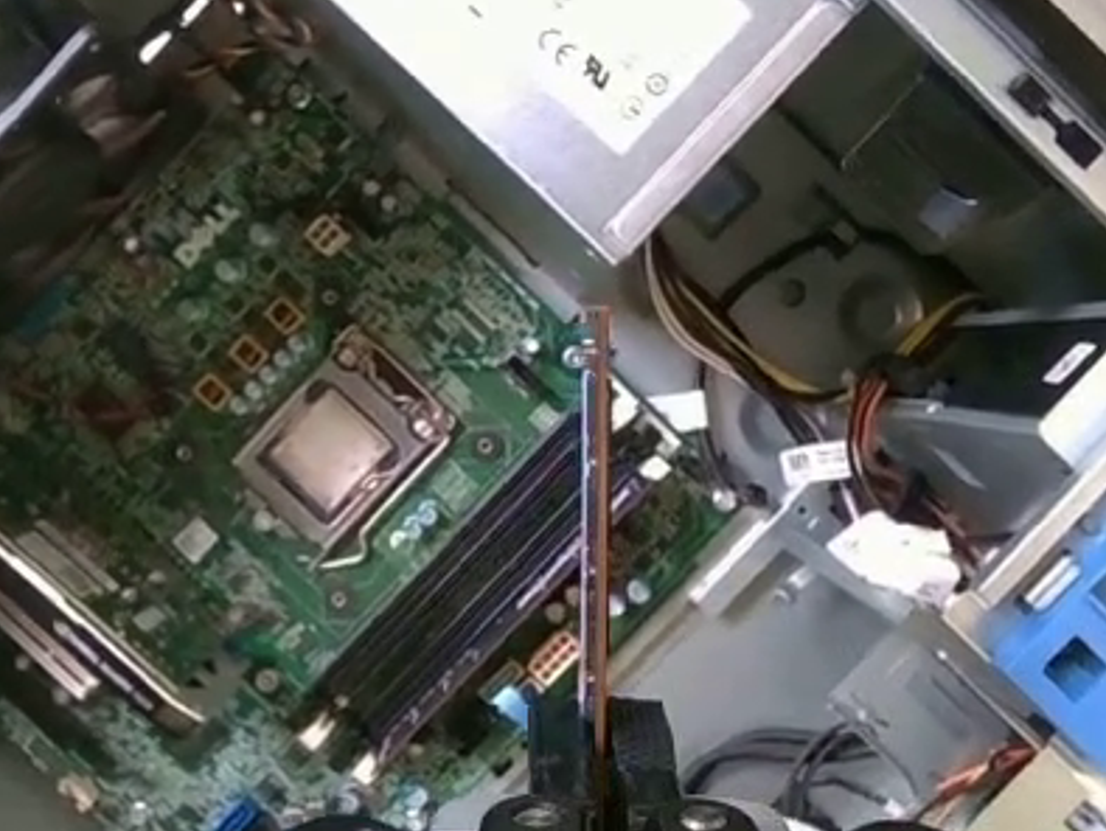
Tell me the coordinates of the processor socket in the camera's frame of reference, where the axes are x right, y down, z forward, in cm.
(-4.9, 0.8, 38.5)
